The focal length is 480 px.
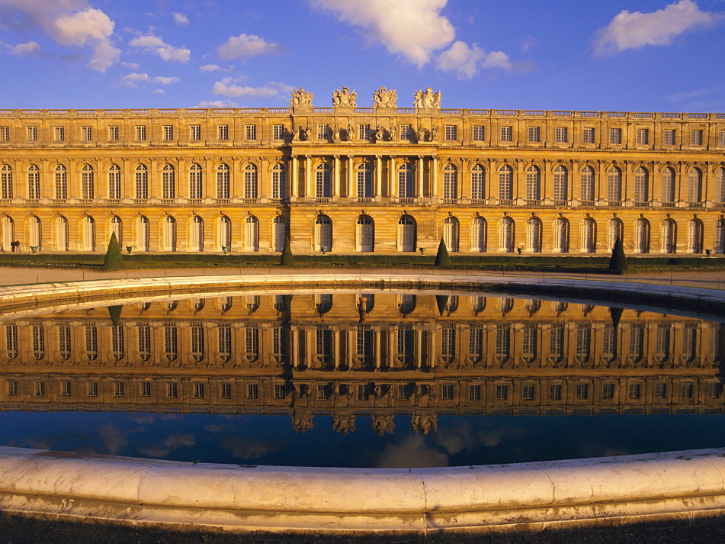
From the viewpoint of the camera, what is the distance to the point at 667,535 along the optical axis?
12.3ft

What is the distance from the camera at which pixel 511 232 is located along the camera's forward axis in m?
44.2

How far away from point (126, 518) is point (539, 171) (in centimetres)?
4543

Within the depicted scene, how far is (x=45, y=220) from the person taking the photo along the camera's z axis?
45.3 meters

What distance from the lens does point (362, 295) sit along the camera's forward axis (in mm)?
20360

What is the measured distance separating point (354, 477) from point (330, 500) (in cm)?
31

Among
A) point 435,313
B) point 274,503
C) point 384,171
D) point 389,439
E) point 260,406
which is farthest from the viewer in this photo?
point 384,171

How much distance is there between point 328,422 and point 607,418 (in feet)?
13.7

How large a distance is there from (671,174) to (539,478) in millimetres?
49431

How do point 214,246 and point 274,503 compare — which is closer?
point 274,503

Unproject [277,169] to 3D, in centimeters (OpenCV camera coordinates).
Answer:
(-771, -932, 4419)

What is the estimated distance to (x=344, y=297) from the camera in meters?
19.6

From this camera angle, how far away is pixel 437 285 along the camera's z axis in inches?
918

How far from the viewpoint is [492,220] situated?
43897 mm

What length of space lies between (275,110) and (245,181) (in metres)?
7.02

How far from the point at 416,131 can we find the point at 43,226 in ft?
116

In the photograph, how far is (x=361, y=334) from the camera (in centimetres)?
1277

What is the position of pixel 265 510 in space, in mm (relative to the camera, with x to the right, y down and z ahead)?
(-753, 1856, 3771)

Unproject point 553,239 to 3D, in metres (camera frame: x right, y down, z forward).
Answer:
(17.50, -2.93, 44.10)

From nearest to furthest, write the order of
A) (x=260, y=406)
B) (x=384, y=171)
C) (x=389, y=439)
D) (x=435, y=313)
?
(x=389, y=439), (x=260, y=406), (x=435, y=313), (x=384, y=171)

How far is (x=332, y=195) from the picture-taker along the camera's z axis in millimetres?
42649

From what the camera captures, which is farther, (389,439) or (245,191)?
(245,191)
